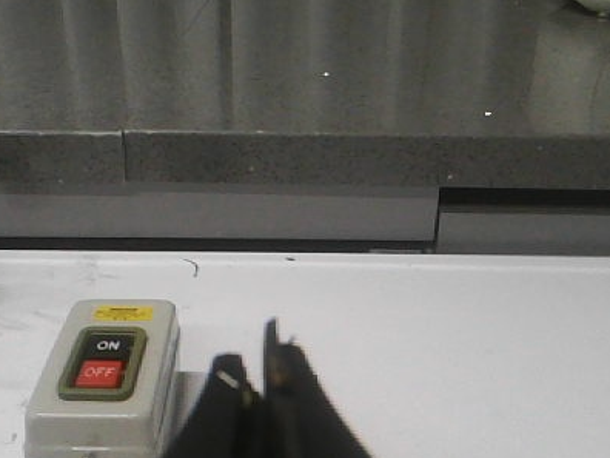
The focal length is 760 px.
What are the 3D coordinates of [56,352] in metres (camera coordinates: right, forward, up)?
(-0.119, 0.357, -0.059)

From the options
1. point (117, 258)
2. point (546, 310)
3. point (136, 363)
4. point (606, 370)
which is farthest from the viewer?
point (117, 258)

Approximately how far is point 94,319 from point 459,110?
0.323 m

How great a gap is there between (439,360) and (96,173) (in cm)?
26.2

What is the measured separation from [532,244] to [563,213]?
3.2cm

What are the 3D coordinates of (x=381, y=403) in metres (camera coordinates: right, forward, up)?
(0.040, 0.413, -0.092)

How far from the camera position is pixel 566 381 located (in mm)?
437

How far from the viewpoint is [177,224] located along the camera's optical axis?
560 millimetres

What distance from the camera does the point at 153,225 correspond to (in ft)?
1.837

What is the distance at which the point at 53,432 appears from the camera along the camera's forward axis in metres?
0.319

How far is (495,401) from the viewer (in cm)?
41.8

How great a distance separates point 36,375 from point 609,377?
0.319m

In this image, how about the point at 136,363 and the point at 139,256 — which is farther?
the point at 139,256

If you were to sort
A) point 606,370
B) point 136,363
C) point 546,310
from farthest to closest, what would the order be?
point 546,310
point 606,370
point 136,363

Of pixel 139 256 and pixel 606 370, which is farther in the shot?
pixel 139 256

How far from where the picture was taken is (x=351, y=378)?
0.432 metres

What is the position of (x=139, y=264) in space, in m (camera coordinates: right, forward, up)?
(-0.119, 0.541, -0.026)

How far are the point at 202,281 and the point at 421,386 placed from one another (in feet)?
0.563

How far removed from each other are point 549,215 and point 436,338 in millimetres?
152

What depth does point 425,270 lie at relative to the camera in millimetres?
545

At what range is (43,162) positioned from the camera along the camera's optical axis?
51.8 centimetres

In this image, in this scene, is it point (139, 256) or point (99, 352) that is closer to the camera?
point (99, 352)

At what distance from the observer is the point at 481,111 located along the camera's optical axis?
57.1 cm
